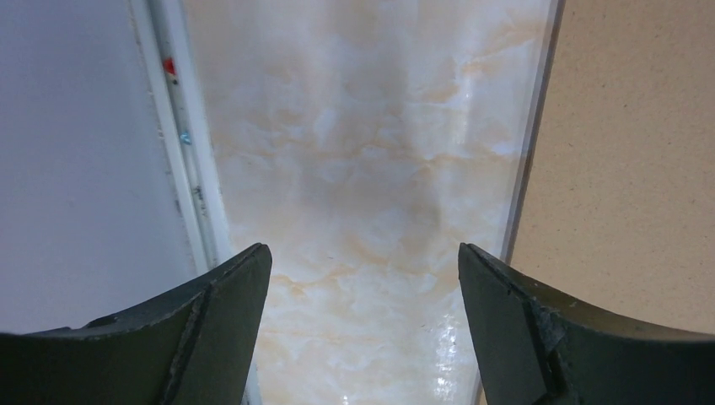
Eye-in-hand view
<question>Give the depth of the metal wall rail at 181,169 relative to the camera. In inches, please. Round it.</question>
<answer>7 in</answer>
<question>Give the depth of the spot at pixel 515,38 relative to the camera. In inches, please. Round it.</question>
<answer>5 in</answer>
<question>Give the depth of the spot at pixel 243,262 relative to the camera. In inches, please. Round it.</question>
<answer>5 in</answer>
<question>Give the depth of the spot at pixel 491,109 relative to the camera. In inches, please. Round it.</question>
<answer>6 in</answer>
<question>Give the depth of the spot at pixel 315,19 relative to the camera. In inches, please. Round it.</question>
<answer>5 in</answer>
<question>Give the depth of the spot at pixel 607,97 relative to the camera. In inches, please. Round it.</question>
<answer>5 in</answer>
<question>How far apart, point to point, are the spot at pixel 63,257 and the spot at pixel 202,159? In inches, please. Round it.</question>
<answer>3 in</answer>
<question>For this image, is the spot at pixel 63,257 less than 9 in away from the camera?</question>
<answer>yes</answer>
